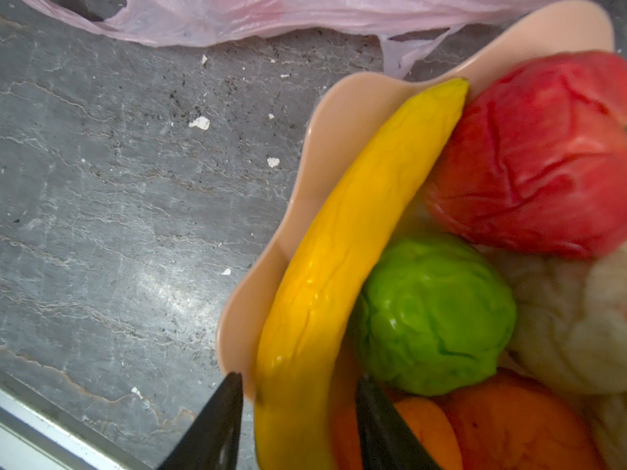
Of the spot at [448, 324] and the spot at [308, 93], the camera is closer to the spot at [448, 324].
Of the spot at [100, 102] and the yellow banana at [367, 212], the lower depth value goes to the yellow banana at [367, 212].
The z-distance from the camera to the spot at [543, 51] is 11 cm.
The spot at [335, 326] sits 9 cm from the camera.
